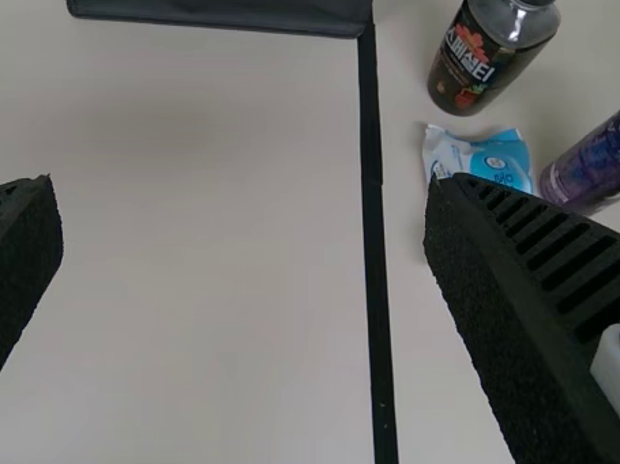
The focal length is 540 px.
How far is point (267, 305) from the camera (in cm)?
42.0
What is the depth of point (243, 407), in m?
0.388
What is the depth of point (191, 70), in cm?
50.5
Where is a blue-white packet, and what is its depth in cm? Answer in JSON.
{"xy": [496, 157], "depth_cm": 43.1}
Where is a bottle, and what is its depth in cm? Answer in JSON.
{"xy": [506, 19], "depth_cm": 40.1}
